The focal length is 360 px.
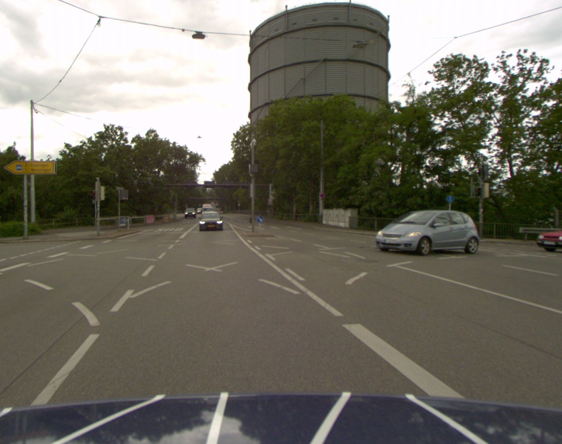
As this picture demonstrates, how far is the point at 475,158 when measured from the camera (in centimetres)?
3180

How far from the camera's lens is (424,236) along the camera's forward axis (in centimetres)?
1310

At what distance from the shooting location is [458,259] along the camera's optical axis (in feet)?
43.2

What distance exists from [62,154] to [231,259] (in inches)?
1314

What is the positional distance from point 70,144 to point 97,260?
100 ft

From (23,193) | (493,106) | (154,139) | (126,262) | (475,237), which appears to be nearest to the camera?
(126,262)

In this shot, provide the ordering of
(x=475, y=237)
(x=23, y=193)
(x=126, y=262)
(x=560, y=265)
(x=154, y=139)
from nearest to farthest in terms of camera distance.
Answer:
1. (x=126, y=262)
2. (x=560, y=265)
3. (x=475, y=237)
4. (x=23, y=193)
5. (x=154, y=139)

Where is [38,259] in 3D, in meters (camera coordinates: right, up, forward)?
(-8.71, -1.36, 11.77)

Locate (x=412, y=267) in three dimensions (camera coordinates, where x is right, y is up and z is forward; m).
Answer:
(3.53, -1.25, 10.87)

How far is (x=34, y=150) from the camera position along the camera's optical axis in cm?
2859

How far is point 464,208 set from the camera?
27598 millimetres

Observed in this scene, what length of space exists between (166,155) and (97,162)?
15.0 m

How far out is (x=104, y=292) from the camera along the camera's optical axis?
22.8 ft

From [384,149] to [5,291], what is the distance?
26783mm

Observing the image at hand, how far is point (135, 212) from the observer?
44.9m

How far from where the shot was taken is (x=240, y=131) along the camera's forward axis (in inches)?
2313

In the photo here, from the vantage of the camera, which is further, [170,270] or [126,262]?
[126,262]

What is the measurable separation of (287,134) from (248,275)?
3447cm

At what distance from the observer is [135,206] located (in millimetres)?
45213

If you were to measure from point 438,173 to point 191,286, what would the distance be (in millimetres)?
29046

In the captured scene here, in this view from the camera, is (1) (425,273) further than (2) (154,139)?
No

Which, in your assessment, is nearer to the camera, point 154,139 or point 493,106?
point 493,106

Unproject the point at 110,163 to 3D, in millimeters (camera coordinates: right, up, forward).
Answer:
(-20142, 6861, 39653)
